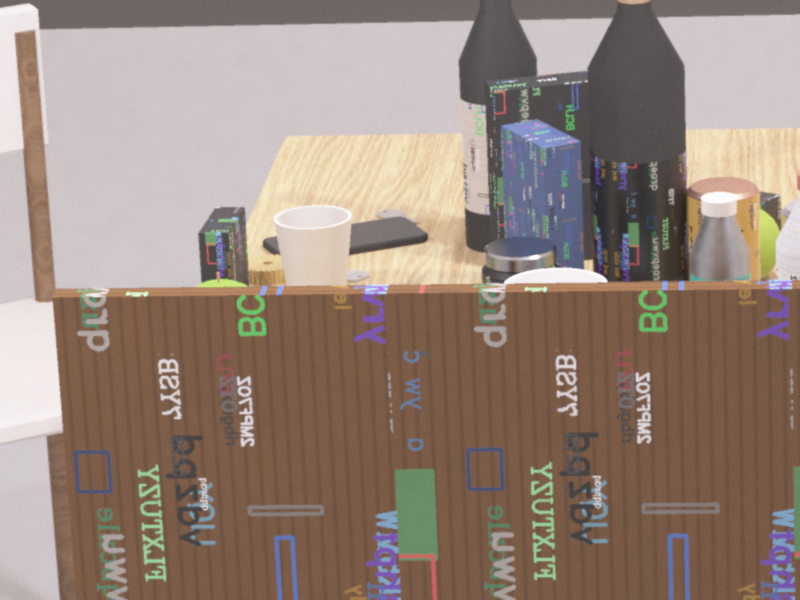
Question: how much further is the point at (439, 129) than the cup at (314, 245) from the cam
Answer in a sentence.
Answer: Along the optical axis, the point at (439, 129) lies beyond the cup at (314, 245) by 12.1 ft.

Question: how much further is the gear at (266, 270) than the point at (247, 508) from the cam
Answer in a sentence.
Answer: Along the optical axis, the gear at (266, 270) lies beyond the point at (247, 508) by 2.3 ft.

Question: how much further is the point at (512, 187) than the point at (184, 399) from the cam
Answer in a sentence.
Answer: Along the optical axis, the point at (512, 187) lies beyond the point at (184, 399) by 1.9 ft.

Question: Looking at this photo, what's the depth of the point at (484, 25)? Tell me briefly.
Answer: The point at (484, 25) is at a depth of 11.3 ft.

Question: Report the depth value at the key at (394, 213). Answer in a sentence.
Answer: In camera coordinates, the key at (394, 213) has a depth of 11.9 ft.

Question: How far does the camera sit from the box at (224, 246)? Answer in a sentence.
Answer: Along the camera's viewing axis, the box at (224, 246) is 10.9 ft out.

